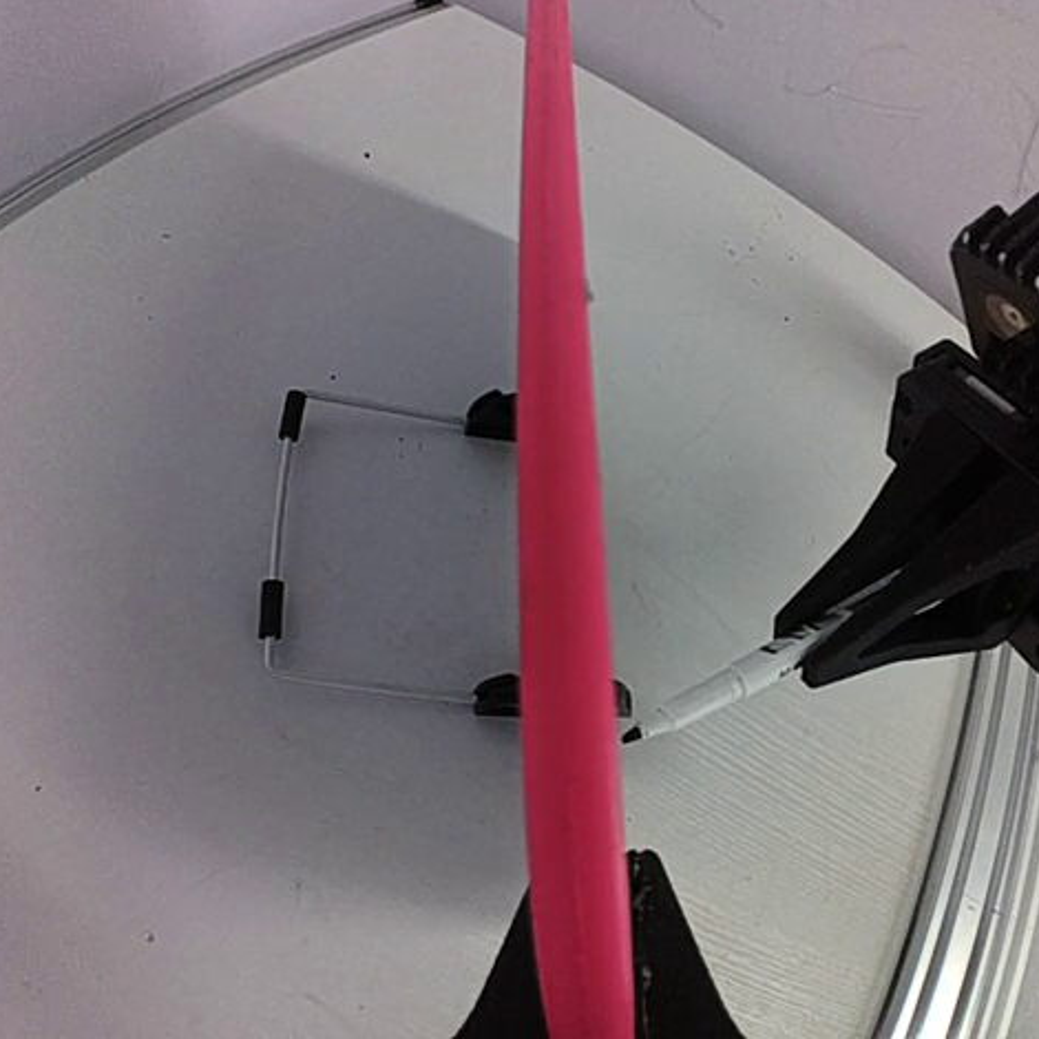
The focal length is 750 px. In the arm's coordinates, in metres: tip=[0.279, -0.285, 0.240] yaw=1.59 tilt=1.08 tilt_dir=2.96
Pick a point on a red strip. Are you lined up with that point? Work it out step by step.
Red strip: pixel (569, 695)
Spot straight below the gripper: (412, 916)
Gap right in the picture ≈ -0.022 m (measured in the arm's xy plane; from this camera angle, the point appears right of the landing spot)
Gap up in the picture ≈ 0.008 m
Picture right, in the arm's axes = (cos(yaw), sin(yaw)) = (cos(1.59), sin(1.59)) = (-0.019, 1.000)
Picture up, in the arm's axes = (-sin(yaw), cos(yaw)) = (-1.000, -0.019)
Move = gap right * picture right + gap up * picture up = -0.022 * (-0.019, 1.000) + 0.008 * (-1.000, -0.019) = (-0.008, -0.022) m
Goal = tip + move = (0.279, -0.285) + (-0.008, -0.022) = (0.271, -0.307) m
Length of the move = sqrt((-0.008)^2 + (-0.022)^2) = 0.023 m
Lined up (within 0.02 m)? 0.023 >= 0.02, so no
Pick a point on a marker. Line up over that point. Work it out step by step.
Marker: pixel (781, 657)
Spot straight below the gripper: (412, 916)
Gap right in the picture ≈ 0.069 m
Gap up in the picture ≈ 0.063 m
Picture right, in the arm's axes = (cos(yaw), sin(yaw)) = (cos(1.59), sin(1.59)) = (-0.019, 1.000)
Picture up, in the arm's axes = (-sin(yaw), cos(yaw)) = (-1.000, -0.019)
Move = gap right * picture right + gap up * picture up = 0.069 * (-0.019, 1.000) + 0.063 * (-1.000, -0.019) = (-0.064, 0.068) m
Goal = tip + move = (0.279, -0.285) + (-0.064, 0.068) = (0.215, -0.217) m
Length of the move = sqrt((-0.064)^2 + 0.068^2) = 0.093 m
Lined up to begin with (within 0.02 m)? 0.093 >= 0.02, so no
